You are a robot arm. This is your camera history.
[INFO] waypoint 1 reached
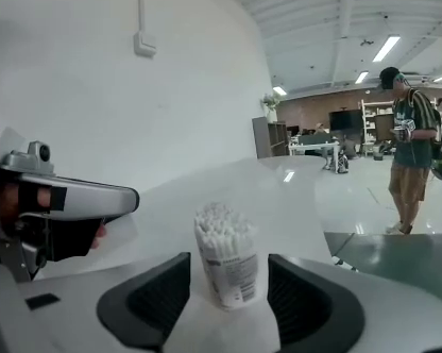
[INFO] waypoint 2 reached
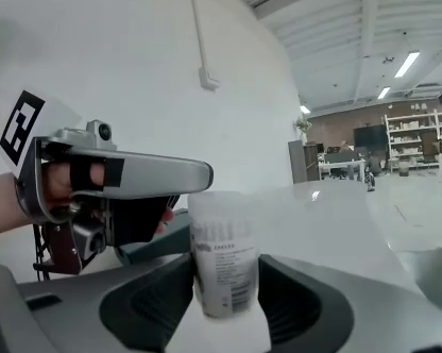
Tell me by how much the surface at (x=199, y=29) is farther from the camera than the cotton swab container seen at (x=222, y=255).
That's about 532 mm.

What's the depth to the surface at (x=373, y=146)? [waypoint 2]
3730 mm from the camera.

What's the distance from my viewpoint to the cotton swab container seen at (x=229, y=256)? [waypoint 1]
Maybe 108 mm.

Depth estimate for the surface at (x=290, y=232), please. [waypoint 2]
It's about 392 mm away.

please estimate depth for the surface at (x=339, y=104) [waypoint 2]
Maybe 4009 mm.

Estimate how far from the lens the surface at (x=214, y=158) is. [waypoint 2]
It's roughly 673 mm from the lens.

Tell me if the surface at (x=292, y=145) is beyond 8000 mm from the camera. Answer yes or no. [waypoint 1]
No.

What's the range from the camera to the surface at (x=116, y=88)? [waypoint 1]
Depth: 456 mm.

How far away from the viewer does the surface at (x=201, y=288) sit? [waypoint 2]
Estimated at 99 mm.

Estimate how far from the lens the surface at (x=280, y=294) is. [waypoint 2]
The depth is 75 mm.

